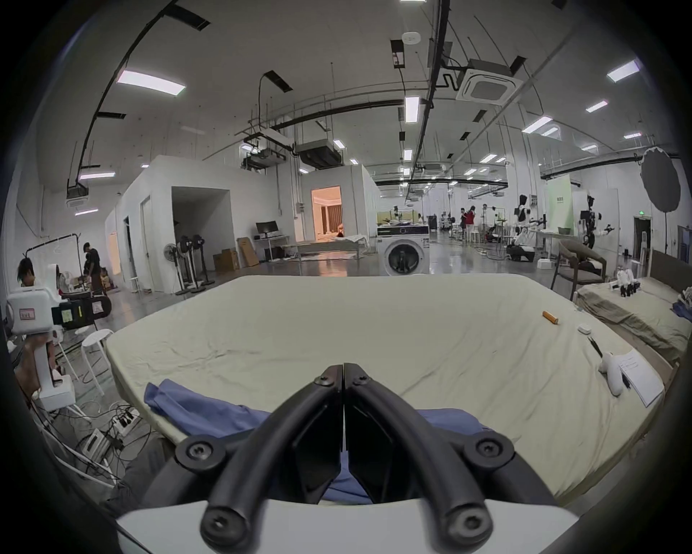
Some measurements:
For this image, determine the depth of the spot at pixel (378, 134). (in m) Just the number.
7.671
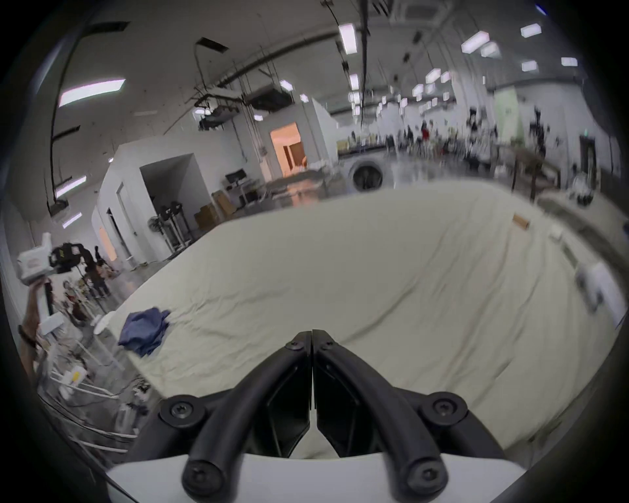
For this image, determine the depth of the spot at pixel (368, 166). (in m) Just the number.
1.966
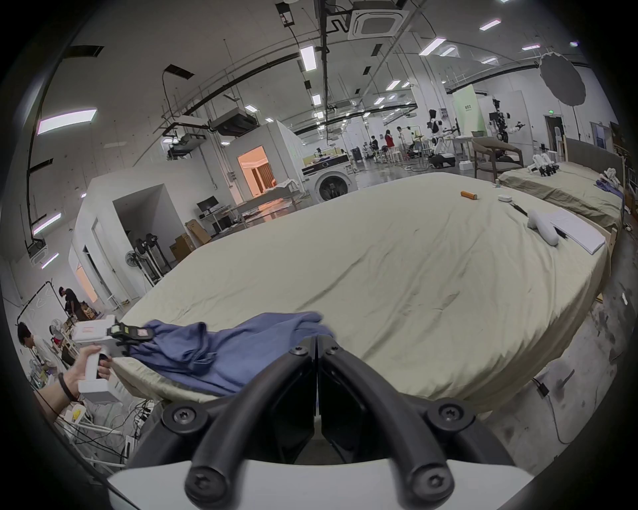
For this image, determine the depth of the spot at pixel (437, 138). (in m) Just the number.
3.569
